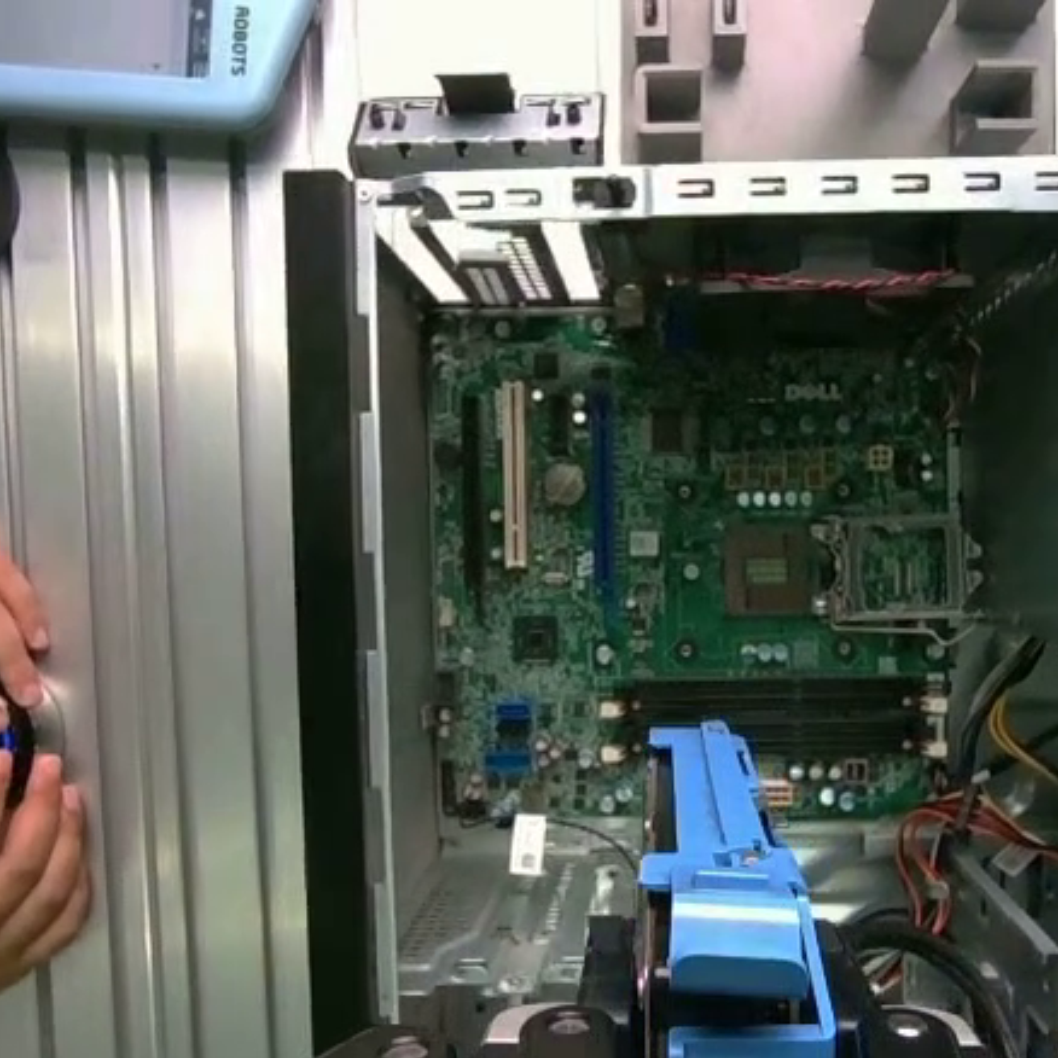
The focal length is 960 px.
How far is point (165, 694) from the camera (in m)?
0.481
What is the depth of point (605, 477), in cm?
45.0
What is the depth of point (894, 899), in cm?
47.0
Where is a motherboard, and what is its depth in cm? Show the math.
Position in the image: (687, 537)
Endpoints: (436, 566), (965, 566)
Apparent size = 965 - 436 = 529 px
Actual size ≈ 24.6 cm
Depth = focal length · actual size / apparent size = 960 · 24.6 / 529 = 44.6 cm
